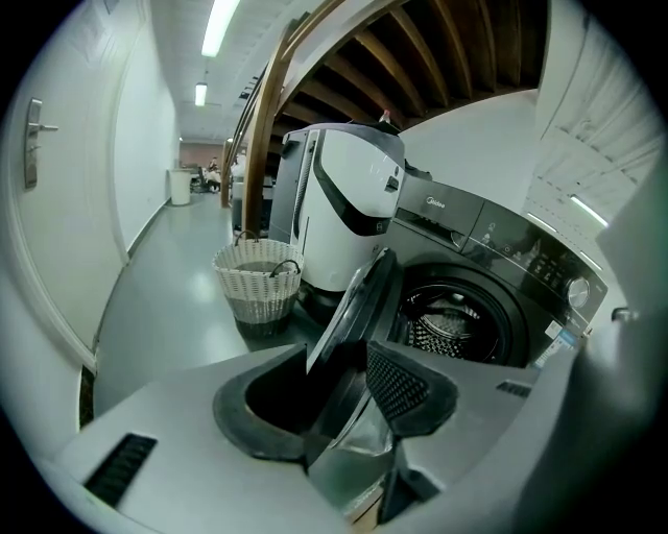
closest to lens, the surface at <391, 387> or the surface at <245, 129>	The surface at <391, 387>
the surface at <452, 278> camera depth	0.33 meters
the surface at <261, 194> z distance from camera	1.30 meters
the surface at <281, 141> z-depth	1.35 meters
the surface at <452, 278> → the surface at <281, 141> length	1.89 meters
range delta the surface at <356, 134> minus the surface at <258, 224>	-0.90 meters
